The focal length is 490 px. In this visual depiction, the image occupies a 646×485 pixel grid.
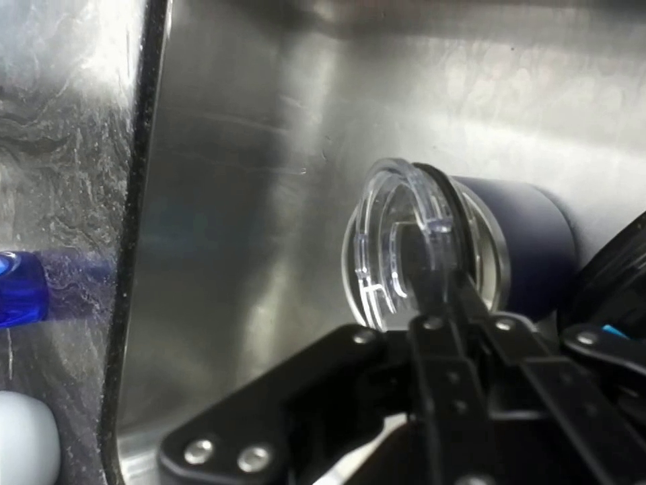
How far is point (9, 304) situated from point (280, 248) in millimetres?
239

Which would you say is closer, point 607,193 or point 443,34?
point 607,193

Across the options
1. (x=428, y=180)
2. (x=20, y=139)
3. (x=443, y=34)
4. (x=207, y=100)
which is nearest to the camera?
(x=428, y=180)

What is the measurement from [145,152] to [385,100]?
0.173 metres

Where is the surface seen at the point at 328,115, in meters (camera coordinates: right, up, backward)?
(0.005, 0.102, -0.397)

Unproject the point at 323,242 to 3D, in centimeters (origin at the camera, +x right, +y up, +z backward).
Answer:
(0.1, 0.0, -41.4)

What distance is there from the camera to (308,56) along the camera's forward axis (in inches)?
15.28

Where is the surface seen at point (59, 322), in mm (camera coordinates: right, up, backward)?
(-232, -71, -453)

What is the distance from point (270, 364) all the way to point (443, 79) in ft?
0.941

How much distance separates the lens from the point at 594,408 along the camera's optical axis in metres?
0.086

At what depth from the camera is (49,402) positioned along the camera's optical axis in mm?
484

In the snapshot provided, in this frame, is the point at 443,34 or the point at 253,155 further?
the point at 253,155

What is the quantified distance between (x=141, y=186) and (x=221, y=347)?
17.2 centimetres

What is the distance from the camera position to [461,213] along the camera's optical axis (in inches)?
7.01

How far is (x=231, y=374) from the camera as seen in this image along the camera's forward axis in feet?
1.525

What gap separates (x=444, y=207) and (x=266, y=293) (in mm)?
289

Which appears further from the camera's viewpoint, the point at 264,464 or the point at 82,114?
the point at 82,114

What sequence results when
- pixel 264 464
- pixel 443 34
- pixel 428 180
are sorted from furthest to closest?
pixel 443 34 > pixel 428 180 > pixel 264 464

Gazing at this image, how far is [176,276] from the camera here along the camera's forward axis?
398 millimetres

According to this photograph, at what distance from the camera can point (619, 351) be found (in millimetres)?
110

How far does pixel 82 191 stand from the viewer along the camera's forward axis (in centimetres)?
40.1

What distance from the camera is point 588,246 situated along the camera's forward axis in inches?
10.60

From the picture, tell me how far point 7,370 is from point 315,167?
17.34 inches
